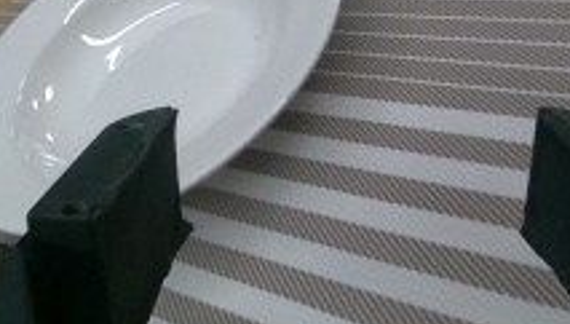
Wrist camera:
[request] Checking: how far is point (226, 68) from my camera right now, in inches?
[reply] Point (226, 68) sits about 11.4 in away.
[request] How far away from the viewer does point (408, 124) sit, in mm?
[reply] 233 mm or so.
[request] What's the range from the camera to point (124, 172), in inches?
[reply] Maybe 3.1 in.
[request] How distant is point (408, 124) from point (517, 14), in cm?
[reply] Looks like 7.0 cm.
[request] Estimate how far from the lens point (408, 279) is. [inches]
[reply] Its depth is about 7.8 in.
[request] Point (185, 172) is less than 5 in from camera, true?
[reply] no
